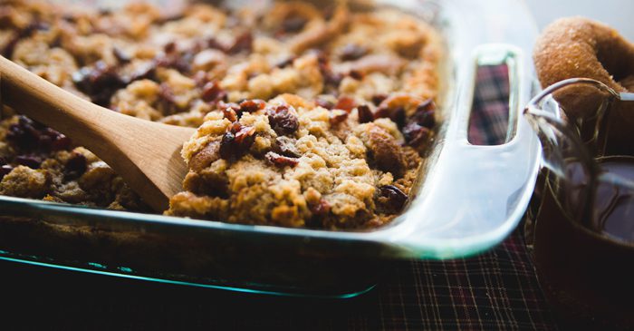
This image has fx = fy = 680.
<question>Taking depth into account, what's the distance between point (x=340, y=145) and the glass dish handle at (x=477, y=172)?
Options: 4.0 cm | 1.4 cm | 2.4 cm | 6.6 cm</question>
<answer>6.6 cm</answer>
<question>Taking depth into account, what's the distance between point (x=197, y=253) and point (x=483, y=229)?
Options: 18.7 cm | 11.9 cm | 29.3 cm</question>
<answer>11.9 cm</answer>
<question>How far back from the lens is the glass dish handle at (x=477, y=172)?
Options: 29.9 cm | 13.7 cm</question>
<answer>29.9 cm</answer>
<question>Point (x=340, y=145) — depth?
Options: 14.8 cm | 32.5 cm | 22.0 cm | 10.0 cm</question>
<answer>32.5 cm</answer>
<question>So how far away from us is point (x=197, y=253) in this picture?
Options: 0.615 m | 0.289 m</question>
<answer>0.289 m</answer>
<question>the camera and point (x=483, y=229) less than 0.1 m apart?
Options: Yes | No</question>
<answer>No</answer>
